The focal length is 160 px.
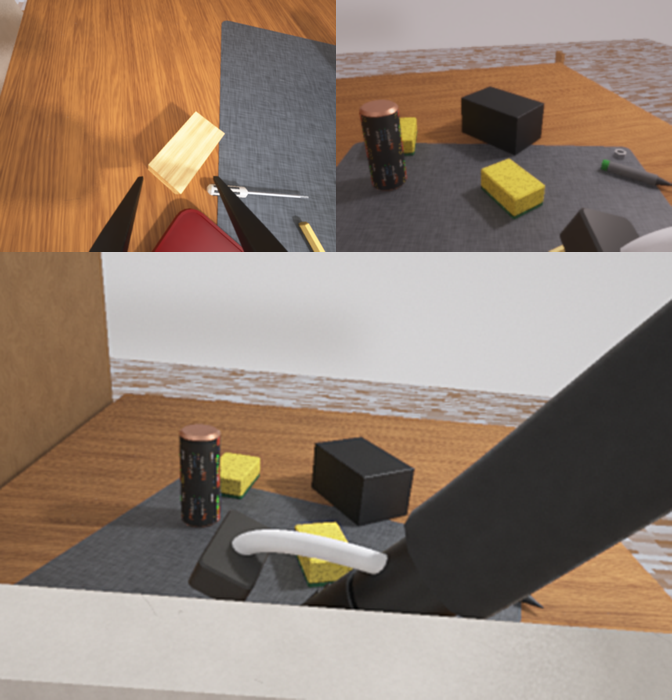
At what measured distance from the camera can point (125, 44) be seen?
243mm

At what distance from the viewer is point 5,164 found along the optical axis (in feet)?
0.52

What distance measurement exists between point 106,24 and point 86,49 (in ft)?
0.20

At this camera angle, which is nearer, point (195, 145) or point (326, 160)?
point (195, 145)

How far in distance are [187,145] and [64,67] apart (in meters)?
0.19

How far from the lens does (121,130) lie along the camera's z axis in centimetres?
18.7

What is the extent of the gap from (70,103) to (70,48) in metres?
0.09

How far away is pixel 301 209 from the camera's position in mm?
175

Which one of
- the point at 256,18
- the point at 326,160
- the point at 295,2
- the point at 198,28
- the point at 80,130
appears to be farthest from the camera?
the point at 295,2

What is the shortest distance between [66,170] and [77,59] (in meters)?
0.15

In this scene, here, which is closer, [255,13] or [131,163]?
[131,163]

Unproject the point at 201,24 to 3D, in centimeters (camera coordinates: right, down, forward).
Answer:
(6.1, -18.4, 28.6)

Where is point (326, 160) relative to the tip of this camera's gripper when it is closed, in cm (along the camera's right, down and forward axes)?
(19.4, -0.5, 5.2)

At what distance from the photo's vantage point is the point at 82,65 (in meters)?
0.22

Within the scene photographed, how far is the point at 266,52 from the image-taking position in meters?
0.28

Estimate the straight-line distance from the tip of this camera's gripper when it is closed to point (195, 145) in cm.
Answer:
3.5

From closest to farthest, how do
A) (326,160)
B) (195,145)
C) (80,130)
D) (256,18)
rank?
(195,145) → (80,130) → (326,160) → (256,18)

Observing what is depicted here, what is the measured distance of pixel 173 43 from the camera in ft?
0.84

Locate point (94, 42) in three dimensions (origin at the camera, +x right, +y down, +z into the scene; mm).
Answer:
(-109, -124, 237)

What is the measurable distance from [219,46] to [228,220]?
0.26 metres

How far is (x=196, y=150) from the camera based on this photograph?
156 mm

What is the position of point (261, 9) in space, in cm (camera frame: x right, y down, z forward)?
(19.3, -24.0, 32.8)

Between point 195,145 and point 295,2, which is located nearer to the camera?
point 195,145

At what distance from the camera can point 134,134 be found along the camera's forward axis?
0.614 ft

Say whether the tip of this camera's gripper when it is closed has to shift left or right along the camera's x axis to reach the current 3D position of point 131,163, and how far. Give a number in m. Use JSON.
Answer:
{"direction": "left", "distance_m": 0.050}

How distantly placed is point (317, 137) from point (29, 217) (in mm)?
344
